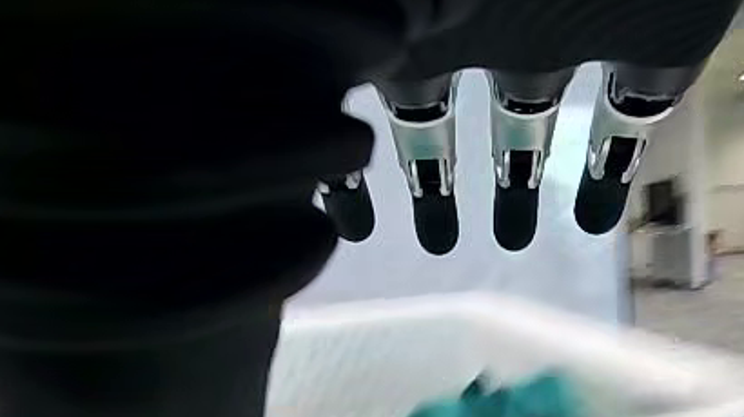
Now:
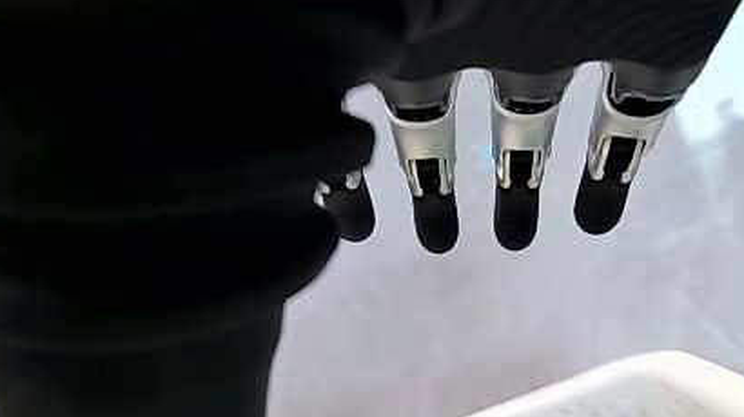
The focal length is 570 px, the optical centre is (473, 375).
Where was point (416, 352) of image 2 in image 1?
hidden
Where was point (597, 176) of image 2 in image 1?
on the gripper
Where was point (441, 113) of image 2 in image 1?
on the gripper
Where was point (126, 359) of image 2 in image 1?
on the gripper
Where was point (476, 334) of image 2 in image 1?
hidden
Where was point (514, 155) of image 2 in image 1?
on the gripper
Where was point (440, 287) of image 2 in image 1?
hidden
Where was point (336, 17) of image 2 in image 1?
on the gripper
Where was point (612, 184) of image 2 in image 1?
on the gripper
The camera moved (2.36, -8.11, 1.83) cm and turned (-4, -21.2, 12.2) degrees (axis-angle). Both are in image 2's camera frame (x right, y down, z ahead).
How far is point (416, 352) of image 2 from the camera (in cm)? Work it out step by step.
Same point in image 1: hidden, so can't triangulate
Depth by eye ~ 57.1 cm
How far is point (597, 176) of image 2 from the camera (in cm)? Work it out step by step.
Same point in image 1: it moves with the camera, so can't triangulate
Depth by eye ~ 14.3 cm
